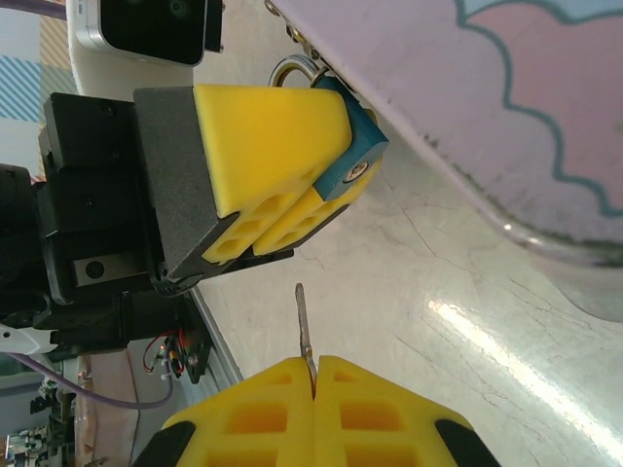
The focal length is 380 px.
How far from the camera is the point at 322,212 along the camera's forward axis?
130 mm

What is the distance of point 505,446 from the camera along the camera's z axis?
15.3 cm

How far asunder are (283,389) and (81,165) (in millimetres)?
98

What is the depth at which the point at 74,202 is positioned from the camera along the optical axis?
12.2cm

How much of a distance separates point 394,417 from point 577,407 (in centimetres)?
10.5

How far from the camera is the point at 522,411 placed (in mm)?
148

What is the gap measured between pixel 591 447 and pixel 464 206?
0.320ft

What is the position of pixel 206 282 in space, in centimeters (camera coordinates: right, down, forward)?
(-11.3, 5.4, 43.2)

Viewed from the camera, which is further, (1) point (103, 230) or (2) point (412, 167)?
(2) point (412, 167)

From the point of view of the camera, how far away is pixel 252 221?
0.373 ft

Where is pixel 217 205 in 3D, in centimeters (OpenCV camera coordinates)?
(-2.3, -0.7, 9.8)

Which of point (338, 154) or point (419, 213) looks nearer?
point (338, 154)

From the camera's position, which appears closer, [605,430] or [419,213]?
[605,430]

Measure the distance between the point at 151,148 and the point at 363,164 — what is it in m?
0.06

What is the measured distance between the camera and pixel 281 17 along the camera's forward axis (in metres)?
0.30

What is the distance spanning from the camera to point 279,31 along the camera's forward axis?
30.3 centimetres

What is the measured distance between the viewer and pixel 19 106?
565 millimetres

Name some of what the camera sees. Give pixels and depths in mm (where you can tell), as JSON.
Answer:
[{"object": "tin", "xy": [467, 88], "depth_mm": 60}, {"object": "thin silvery key", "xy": [304, 326]}, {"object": "padlock", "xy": [352, 161], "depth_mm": 100}]
